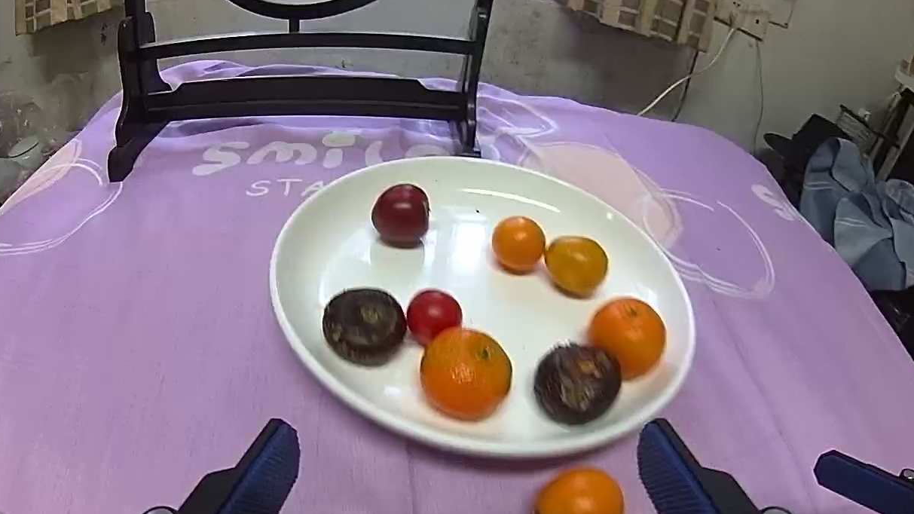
Any idea how far the mandarin at pixel x=466, y=373 is from the dark brown fruit at pixel x=577, y=384 in mm?

54mm

How wide must the gripper open to fit around the dark brown fruit in mm?

41mm

Estimate depth: the dark brown fruit. Give it in mm.

214mm

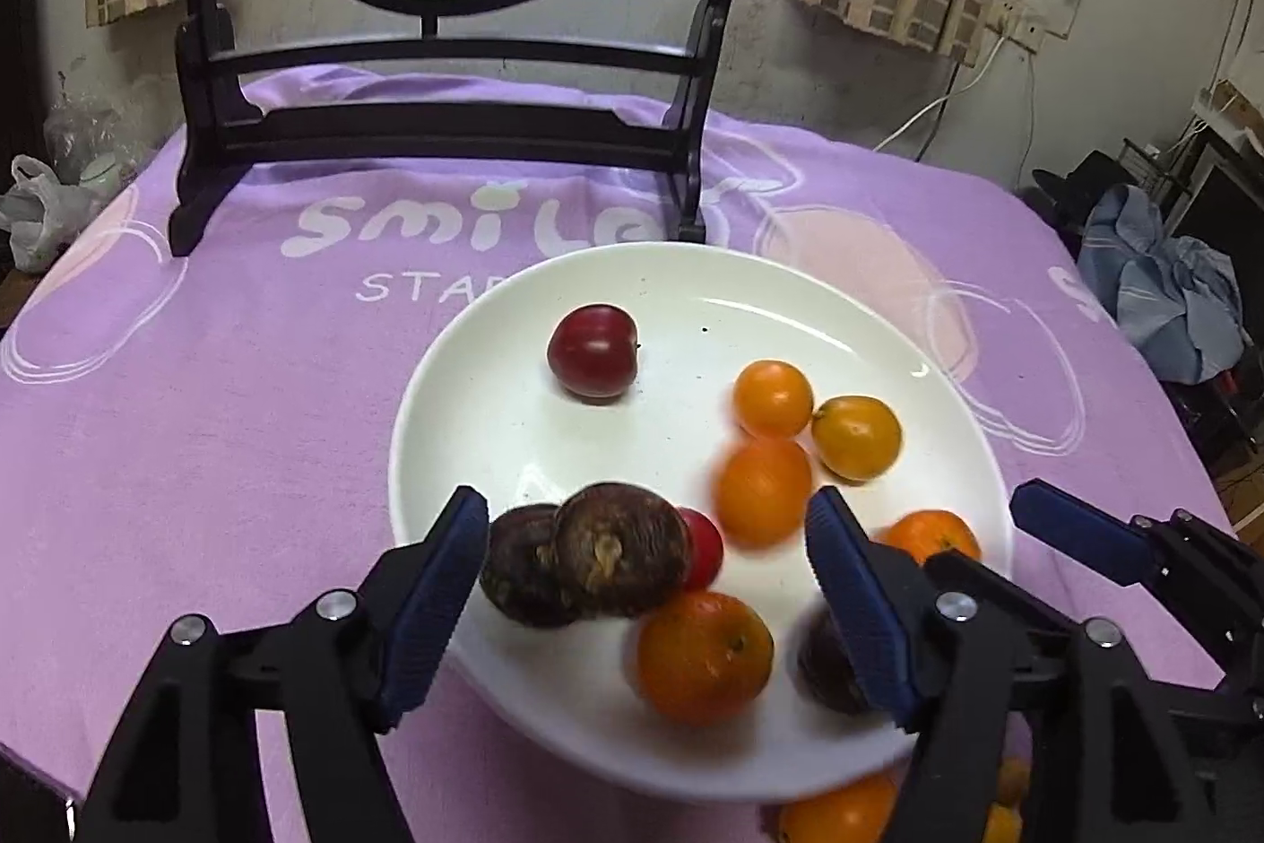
Any idea how far the dark brown fruit at pixel x=622, y=547 is from the dark red plum at pixel x=593, y=351 in mm?

93mm

How wide must the gripper open to fit around the dark red plum in mm?

38mm

Estimate depth: the dark red plum. Give it in mm.

224mm

